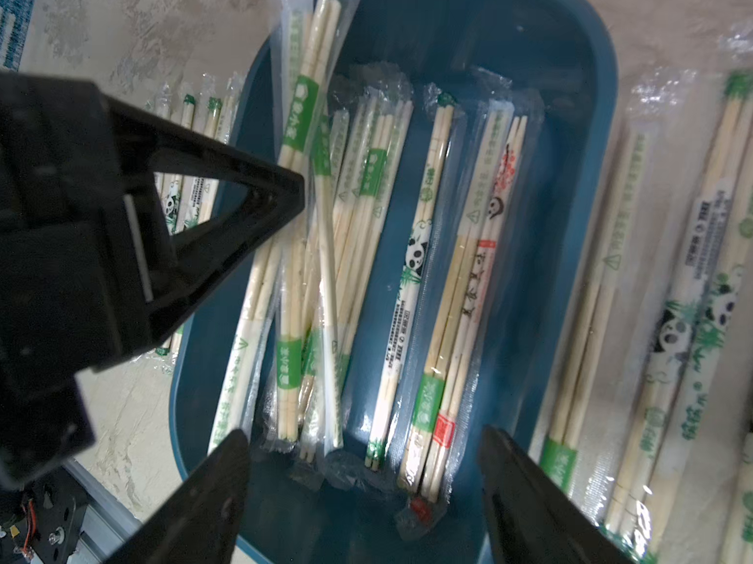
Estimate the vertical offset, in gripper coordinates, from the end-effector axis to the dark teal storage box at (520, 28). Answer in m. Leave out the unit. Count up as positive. 0.110
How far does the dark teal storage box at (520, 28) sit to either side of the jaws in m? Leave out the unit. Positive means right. 0.062
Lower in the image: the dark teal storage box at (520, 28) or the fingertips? the fingertips
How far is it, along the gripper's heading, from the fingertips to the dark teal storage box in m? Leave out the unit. 0.101
